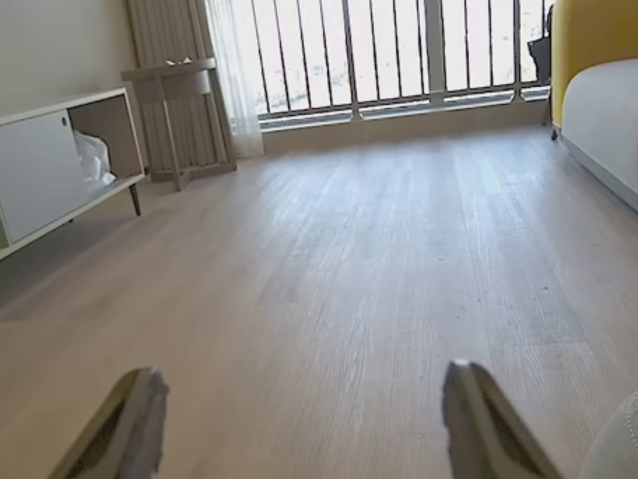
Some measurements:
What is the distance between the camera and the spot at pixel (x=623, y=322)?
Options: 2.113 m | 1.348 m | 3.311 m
1.348 m
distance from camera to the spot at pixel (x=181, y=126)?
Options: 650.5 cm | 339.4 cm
339.4 cm
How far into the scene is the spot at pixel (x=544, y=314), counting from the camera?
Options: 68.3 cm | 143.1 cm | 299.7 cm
143.1 cm
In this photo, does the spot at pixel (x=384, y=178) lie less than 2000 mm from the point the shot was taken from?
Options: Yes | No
No
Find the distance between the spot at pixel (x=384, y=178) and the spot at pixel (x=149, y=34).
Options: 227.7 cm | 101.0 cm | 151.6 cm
151.6 cm
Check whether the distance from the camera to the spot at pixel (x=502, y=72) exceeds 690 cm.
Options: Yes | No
No
